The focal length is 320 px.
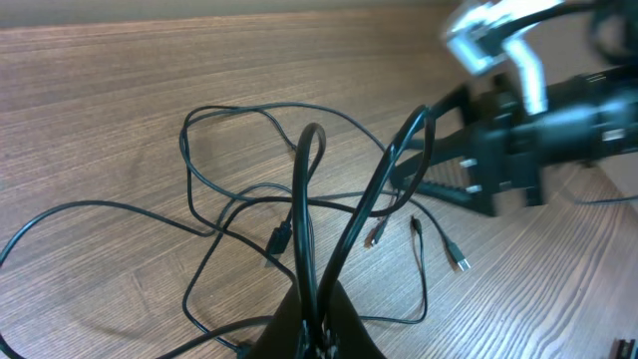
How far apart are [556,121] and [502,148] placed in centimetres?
3.9

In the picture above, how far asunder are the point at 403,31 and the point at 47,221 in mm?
654

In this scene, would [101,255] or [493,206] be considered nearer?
[493,206]

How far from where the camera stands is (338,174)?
423mm

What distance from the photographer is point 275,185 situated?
1.234 feet

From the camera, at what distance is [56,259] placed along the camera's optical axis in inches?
10.22

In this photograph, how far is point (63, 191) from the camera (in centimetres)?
28.2

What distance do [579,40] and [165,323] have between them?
974mm

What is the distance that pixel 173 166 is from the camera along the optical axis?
0.335 meters

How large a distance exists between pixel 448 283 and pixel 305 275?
397 millimetres

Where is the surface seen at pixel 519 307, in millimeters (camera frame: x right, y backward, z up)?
(287, -458, -182)

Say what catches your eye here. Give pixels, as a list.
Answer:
- cables (301, 213)

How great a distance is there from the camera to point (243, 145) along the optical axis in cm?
38.2

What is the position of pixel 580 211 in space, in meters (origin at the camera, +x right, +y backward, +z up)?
(0.531, -0.650, -0.064)

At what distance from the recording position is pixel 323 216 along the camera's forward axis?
1.263 ft

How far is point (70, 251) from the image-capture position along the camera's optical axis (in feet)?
0.872

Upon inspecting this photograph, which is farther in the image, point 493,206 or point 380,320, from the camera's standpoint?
point 380,320
